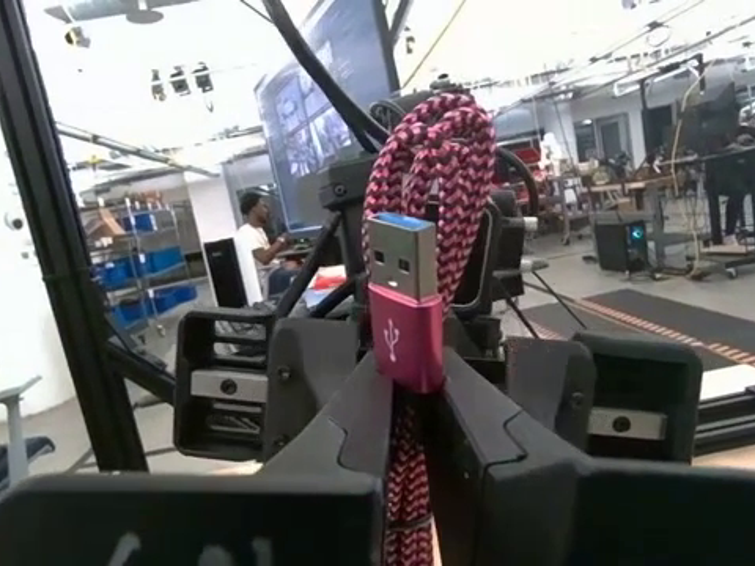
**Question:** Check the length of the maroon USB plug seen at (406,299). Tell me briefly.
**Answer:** About 3.1 centimetres, I think.

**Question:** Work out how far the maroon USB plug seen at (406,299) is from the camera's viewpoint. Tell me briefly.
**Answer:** The maroon USB plug seen at (406,299) sits about 9.0 centimetres away.

